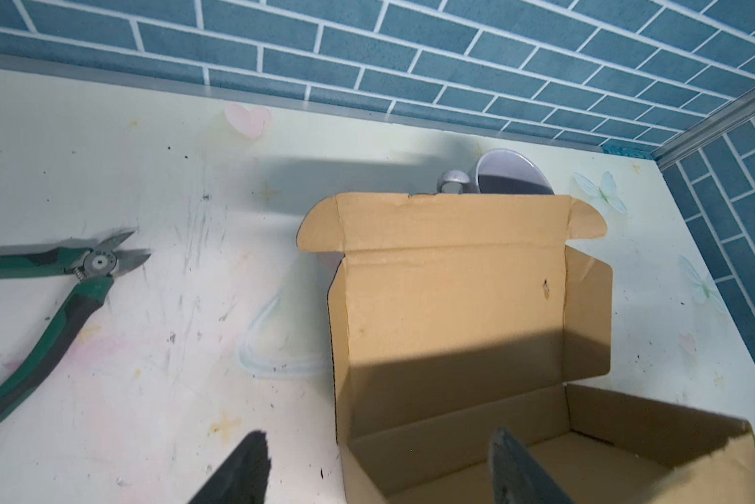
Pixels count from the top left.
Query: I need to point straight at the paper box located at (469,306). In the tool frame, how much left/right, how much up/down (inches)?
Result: 3.6 in right / 4.5 in down
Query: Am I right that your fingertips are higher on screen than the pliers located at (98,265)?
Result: no
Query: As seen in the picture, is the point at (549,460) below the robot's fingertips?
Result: yes
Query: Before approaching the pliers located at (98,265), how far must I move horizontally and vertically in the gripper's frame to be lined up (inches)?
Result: 9.4 in left / 2.2 in down
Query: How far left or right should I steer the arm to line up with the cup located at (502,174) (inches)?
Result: 6.3 in right
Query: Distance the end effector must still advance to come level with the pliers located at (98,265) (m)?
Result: 0.185 m
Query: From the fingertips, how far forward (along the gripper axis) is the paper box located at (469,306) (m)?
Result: 0.208 m
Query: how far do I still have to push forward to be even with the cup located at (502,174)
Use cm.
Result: 35.3 cm
